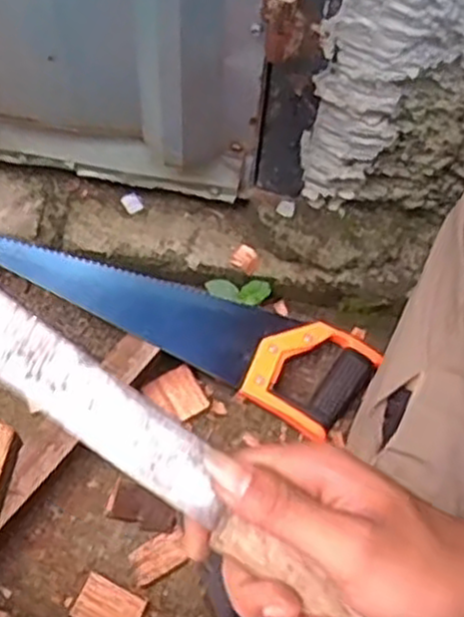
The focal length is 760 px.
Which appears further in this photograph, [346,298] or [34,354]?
[346,298]

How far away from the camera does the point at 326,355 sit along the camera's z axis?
0.86 metres

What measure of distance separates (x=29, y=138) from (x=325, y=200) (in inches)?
13.06

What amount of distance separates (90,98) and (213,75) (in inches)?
5.22

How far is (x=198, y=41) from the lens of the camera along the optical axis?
627 mm

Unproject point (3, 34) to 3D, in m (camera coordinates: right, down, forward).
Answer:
(-0.207, -0.249, 0.648)

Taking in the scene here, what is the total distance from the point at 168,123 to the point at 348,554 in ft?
1.64

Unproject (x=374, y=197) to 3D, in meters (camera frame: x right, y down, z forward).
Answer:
(0.149, -0.118, 0.805)

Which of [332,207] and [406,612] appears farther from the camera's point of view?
[332,207]

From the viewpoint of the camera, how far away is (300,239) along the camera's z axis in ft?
2.73

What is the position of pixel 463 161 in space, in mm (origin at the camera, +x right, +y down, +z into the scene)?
(223, -144, 747)

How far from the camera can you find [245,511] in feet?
1.06

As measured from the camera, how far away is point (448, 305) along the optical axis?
0.63m

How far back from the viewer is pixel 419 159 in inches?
29.30

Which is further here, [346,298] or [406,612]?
[346,298]

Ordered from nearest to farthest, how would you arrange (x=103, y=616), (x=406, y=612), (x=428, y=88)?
(x=406, y=612) → (x=428, y=88) → (x=103, y=616)

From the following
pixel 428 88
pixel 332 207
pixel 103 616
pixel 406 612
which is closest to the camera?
pixel 406 612

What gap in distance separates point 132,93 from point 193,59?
0.275 ft

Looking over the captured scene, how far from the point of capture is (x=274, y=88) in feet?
2.26

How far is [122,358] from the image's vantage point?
793 millimetres

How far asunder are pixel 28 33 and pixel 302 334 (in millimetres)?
426

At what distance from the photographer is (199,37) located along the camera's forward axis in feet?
2.04

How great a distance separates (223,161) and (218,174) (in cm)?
2.2
